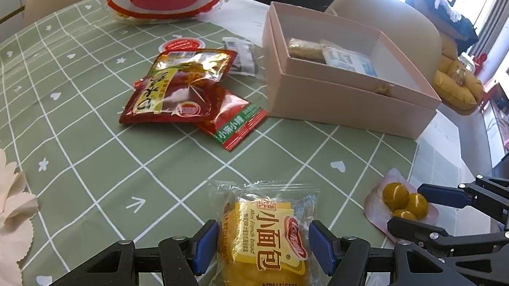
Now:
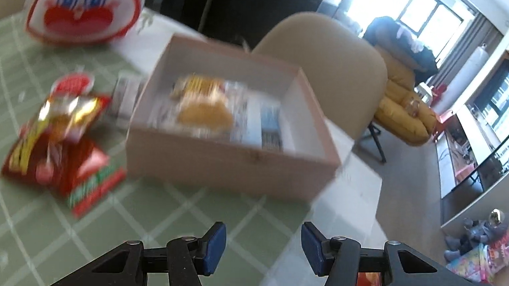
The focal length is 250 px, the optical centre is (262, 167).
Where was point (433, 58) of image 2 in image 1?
[471, 26]
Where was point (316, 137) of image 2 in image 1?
[412, 84]
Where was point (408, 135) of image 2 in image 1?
[458, 103]
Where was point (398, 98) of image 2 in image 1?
[445, 67]
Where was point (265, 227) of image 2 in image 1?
[391, 155]
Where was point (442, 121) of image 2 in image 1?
[486, 90]
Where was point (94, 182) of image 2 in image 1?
[241, 119]
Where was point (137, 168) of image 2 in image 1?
[283, 105]
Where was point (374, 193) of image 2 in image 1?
[455, 136]
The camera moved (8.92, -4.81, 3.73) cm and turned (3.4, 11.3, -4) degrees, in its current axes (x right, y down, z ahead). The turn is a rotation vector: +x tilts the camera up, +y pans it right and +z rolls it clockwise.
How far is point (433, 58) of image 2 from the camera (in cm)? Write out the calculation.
Same point in image 1: (471, 26)
Lens distortion: too large to triangulate
Depth by eye ≈ 174.4 cm
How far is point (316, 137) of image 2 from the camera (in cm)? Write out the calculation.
Same point in image 1: (412, 84)
Lens distortion: too large to triangulate
Depth by eye ≈ 28.5 cm
